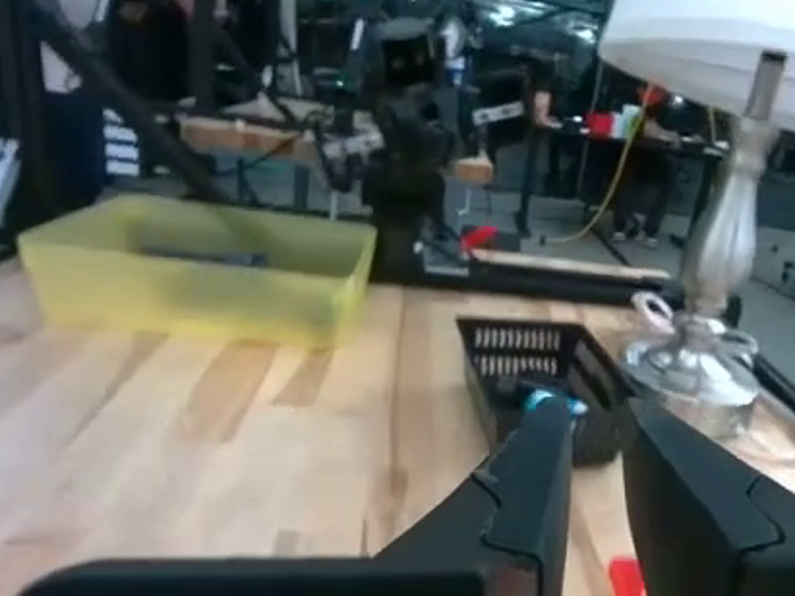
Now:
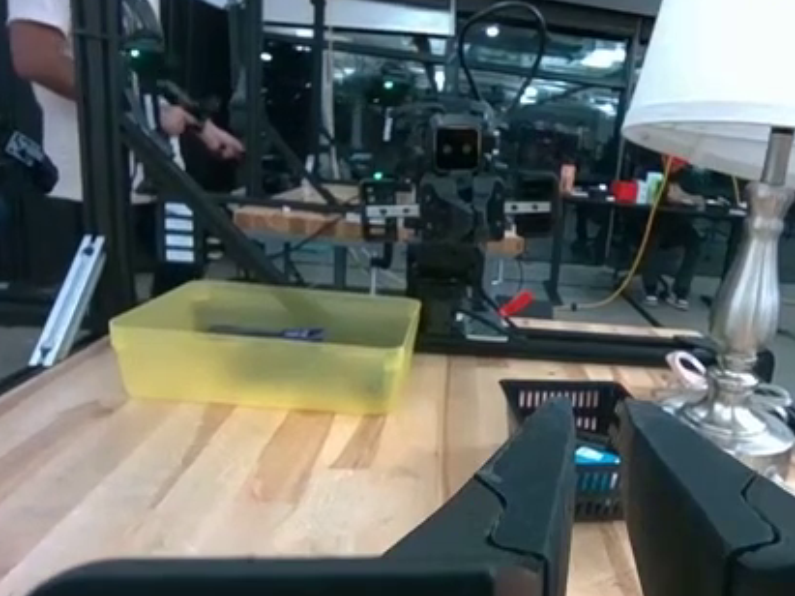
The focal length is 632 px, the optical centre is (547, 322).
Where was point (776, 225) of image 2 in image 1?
[758, 164]
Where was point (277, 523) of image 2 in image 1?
[209, 464]
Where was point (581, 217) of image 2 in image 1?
[554, 149]
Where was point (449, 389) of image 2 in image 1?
[403, 324]
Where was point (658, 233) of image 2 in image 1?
[631, 169]
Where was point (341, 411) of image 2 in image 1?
[284, 344]
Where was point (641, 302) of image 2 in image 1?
[610, 239]
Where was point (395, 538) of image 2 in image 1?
[336, 484]
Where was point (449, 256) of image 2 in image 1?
[411, 182]
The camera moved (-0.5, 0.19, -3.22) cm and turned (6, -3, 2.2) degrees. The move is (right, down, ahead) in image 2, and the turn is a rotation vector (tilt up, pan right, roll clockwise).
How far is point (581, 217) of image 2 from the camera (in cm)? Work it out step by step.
In image 1: (554, 149)
Lens distortion: small
Without the rotation = (554, 149) rotated by (-6, 3, -2.2) degrees = (581, 217)
Disparity in x = 581 - 581 = 0 px, too small to triangulate
Depth ≈ 437.4 cm
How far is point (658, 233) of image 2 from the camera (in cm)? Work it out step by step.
In image 1: (631, 169)
Lens distortion: small
Without the rotation = (631, 169) rotated by (-6, 3, -2.2) degrees = (658, 233)
Disparity in x = 658 - 658 = 0 px, too small to triangulate
Depth ≈ 434.4 cm
